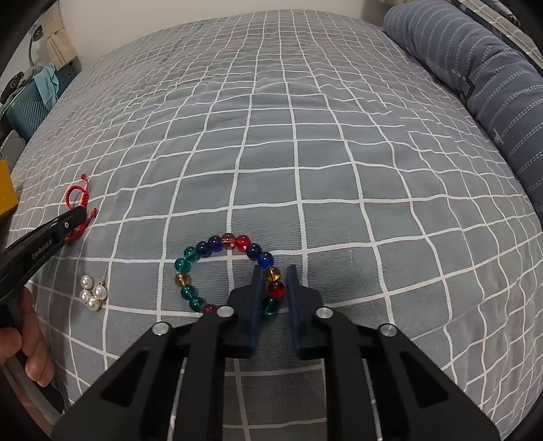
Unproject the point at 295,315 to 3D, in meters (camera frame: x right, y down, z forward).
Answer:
(0.007, 0.038, 0.078)

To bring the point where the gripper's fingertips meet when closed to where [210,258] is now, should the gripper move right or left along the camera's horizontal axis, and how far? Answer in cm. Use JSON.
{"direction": "left", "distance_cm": 4.5}

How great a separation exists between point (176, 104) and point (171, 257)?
0.242 meters

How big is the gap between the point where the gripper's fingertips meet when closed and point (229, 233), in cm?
4.3

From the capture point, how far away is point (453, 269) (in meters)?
0.117

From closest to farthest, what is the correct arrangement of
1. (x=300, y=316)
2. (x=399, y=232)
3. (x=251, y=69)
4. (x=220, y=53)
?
(x=300, y=316), (x=399, y=232), (x=251, y=69), (x=220, y=53)

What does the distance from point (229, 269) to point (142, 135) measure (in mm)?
218

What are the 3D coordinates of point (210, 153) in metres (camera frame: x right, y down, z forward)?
(-0.063, -0.063, 0.183)

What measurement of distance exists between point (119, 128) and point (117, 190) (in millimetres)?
155

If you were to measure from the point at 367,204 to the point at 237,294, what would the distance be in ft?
0.382

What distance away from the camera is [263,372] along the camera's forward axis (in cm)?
9.5

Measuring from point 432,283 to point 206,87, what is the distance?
378 mm

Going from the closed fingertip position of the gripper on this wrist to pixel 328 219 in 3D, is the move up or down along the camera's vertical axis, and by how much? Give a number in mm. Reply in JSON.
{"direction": "up", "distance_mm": 38}

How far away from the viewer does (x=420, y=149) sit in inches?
7.55

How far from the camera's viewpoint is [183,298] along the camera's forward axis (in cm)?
11.5

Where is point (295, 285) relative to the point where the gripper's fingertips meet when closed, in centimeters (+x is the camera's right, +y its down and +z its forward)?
(0.8, -0.5, -3.1)

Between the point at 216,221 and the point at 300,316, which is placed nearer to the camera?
the point at 300,316

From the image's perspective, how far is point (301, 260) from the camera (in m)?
0.128

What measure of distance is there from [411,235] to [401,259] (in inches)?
0.94

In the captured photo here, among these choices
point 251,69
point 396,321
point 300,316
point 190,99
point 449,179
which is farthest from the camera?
point 251,69

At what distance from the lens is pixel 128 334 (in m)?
0.099

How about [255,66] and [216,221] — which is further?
[255,66]

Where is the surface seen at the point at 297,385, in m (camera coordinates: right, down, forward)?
(0.011, 0.093, 0.091)

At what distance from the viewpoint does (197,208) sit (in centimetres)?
15.0

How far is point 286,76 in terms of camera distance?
28.5 cm

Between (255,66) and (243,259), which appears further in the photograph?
(255,66)

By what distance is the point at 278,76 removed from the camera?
0.285m
